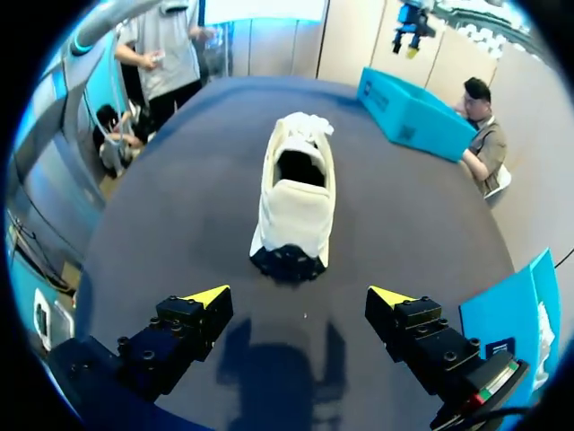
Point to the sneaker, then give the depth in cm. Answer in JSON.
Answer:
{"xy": [293, 201], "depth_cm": 12.8}

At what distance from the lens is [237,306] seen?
0.607 feet

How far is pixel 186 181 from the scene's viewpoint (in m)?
0.281

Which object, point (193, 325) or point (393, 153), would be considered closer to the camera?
point (193, 325)

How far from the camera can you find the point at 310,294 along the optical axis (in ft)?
0.663

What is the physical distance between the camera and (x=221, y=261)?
21.3 centimetres

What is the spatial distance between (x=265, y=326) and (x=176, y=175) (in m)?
0.295

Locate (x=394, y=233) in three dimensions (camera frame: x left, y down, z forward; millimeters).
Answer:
(-143, 20, 262)

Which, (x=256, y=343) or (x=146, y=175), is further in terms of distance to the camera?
(x=146, y=175)

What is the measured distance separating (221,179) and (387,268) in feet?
0.946

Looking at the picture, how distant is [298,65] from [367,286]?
6.580 feet

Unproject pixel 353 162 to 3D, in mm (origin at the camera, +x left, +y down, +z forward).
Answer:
(-105, -113, 347)

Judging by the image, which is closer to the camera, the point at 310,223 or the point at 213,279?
the point at 310,223

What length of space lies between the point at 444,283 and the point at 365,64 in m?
2.254

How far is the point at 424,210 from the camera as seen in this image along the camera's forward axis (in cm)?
29.9

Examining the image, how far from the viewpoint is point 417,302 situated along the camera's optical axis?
73mm

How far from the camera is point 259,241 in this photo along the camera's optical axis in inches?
8.25

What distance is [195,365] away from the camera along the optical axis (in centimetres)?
13.6
